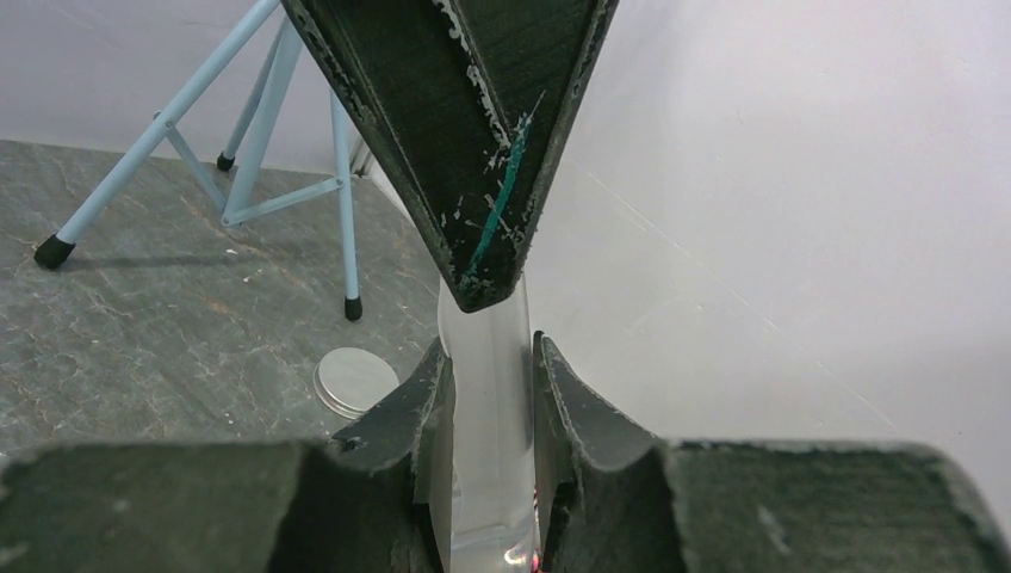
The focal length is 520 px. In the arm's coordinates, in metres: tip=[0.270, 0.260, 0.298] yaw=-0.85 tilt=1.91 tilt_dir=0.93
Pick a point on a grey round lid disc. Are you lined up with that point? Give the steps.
Grey round lid disc: at (355, 376)
Where the gripper would land, going straight down: below the picture
Error right in the picture ≈ -0.007 m
Error up in the picture ≈ 0.277 m
Picture right, in the arm's axes = (cos(yaw), sin(yaw)) = (cos(-0.85), sin(-0.85)) = (0.660, -0.751)
Picture up, in the arm's axes = (-sin(yaw), cos(yaw)) = (0.751, 0.660)
Move = error right × picture right + error up × picture up = -0.007 × (0.660, -0.751) + 0.277 × (0.751, 0.660) = (0.203, 0.188) m
Target = tip + move = (0.270, 0.260) + (0.203, 0.188) = (0.473, 0.448) m
Length of the move = √(0.203² + 0.188²) = 0.277 m
Lined up (within 0.02 m)? 0.277 ≥ 0.02, so no
